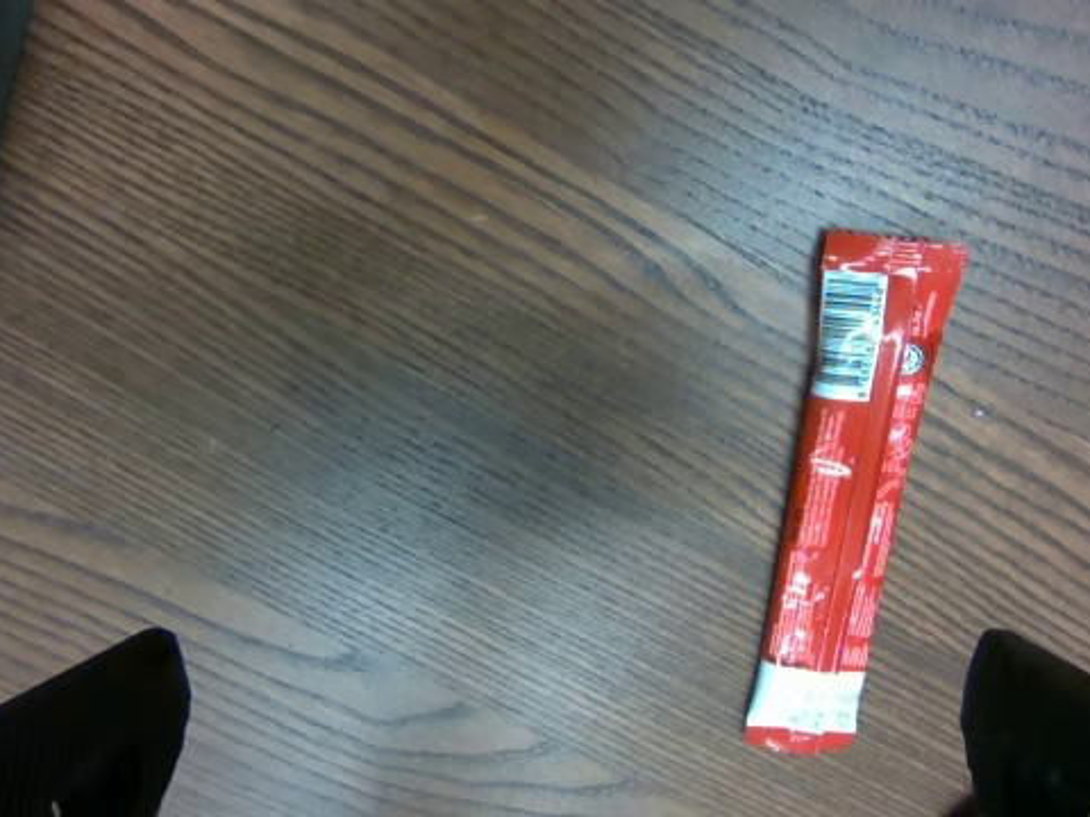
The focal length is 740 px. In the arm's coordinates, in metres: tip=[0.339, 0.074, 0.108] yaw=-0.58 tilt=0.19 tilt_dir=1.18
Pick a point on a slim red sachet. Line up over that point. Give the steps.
Slim red sachet: pixel (891, 275)
Going straight down, the gripper lands at: (577, 418)
Gap right in the picture ≈ 0.079 m
Gap up in the picture ≈ 0.041 m
Picture right, in the arm's axes = (cos(yaw), sin(yaw)) = (cos(-0.58), sin(-0.58)) = (0.836, -0.548)
Picture up, in the arm's axes = (-sin(yaw), cos(yaw)) = (0.548, 0.836)
Move = gap right · picture right + gap up · picture up = 0.079 · (0.836, -0.548) + 0.041 · (0.548, 0.836) = (0.089, -0.009) m
Target = tip + move = (0.339, 0.074) + (0.089, -0.009) = (0.428, 0.065) m
Length of the move = √(0.089² + (-0.009)²) = 0.089 m
Lined up before moving (within 0.02 m)? 0.089 ≥ 0.02, so no
